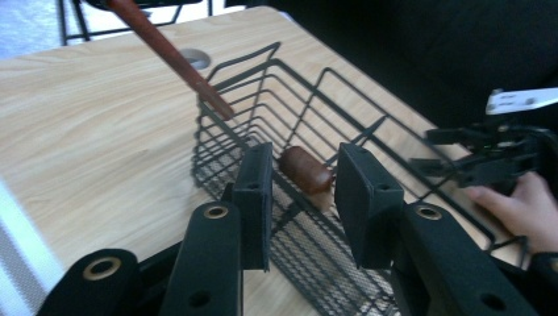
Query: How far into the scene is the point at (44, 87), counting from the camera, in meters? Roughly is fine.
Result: 0.30 meters
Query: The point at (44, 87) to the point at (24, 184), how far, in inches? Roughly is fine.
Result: 5 inches
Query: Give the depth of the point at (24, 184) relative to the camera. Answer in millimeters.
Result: 240 millimeters
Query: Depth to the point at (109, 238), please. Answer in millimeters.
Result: 233 millimeters
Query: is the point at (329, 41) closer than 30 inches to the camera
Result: no
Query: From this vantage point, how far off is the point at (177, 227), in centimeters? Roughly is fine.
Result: 26 centimeters
